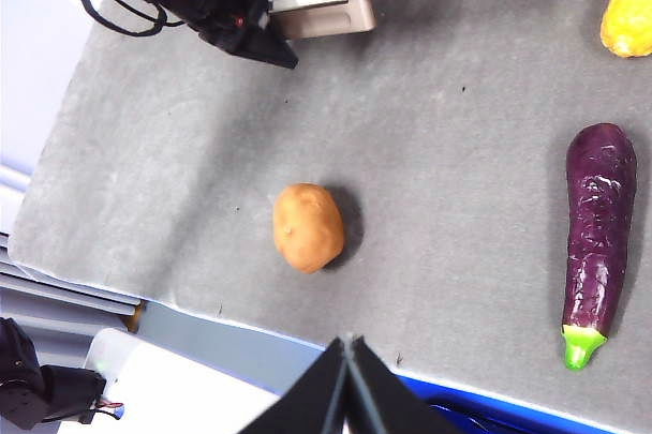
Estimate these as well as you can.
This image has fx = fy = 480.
How big is the gap between the gripper tips and the dark purple vegetable near (602,160)? Report lengths in cm. Leave out the unit. 26.1
What is the remaining forward travel for the fingers to reach the corn near (635,26)? Report lengths in cm. Leave out the unit. 25.7
Is the gripper more to the left than the corn near (635,26) is? yep
The corn near (635,26): how far above or below the gripper axis, as the wrist camera sees it? Report lengths in cm. Leave out the unit. Positive means up. 10.0
